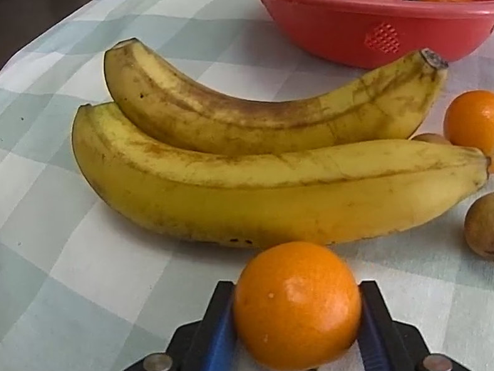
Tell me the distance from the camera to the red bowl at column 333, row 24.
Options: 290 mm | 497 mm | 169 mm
169 mm
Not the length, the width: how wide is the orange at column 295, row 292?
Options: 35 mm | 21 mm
35 mm
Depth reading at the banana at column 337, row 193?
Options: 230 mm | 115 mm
115 mm
